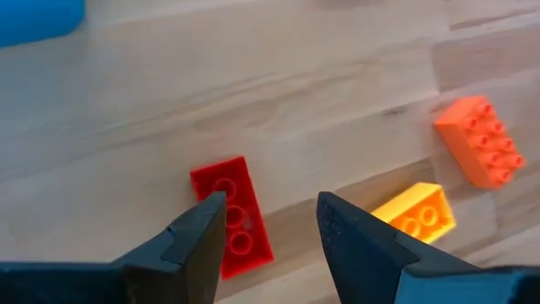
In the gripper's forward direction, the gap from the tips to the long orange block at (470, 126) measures 10 cm.
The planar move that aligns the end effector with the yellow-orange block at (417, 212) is 10 cm right and 5 cm down.
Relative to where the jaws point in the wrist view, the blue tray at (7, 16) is 7 cm up.
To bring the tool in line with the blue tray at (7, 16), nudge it left.
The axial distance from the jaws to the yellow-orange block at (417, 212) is 8 cm.
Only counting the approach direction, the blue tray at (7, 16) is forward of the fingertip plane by 4 cm.
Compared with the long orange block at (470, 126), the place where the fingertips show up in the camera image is lower.
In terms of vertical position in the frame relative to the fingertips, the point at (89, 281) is further down.
